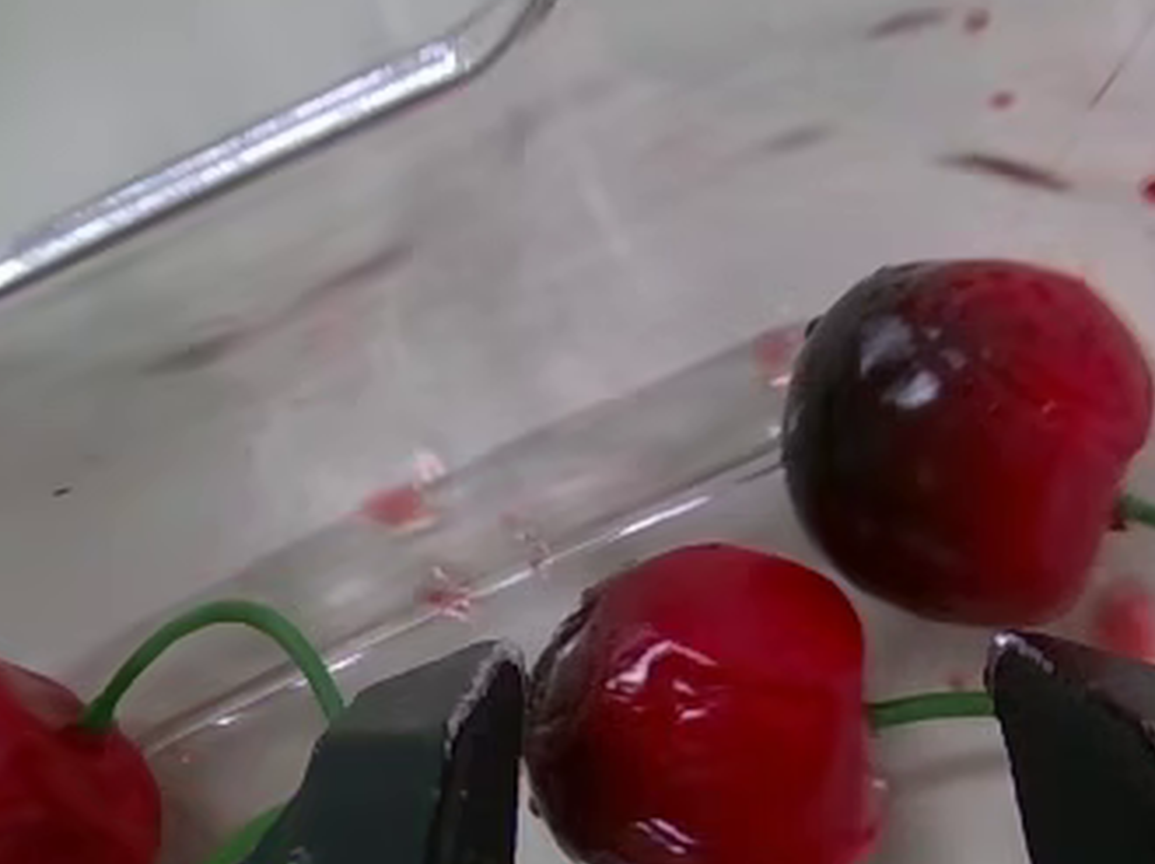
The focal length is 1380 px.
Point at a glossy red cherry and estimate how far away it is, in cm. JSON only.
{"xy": [967, 400], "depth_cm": 11.2}
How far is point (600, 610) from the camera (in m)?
0.110
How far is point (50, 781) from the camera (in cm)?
11.7
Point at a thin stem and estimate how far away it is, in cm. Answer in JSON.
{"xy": [1139, 512], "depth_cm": 12.9}
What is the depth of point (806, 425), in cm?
12.2
